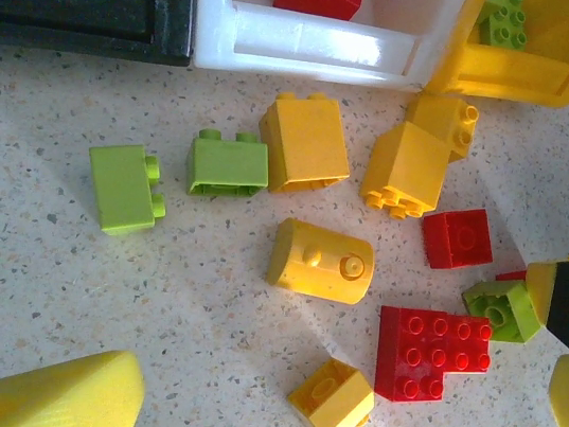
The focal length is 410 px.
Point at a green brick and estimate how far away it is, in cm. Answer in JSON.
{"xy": [125, 187], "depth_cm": 15.7}
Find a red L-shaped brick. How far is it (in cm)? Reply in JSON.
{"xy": [429, 351], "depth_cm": 22.1}
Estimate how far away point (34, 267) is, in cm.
16.8
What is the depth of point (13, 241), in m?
0.166
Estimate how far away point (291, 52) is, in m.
0.186
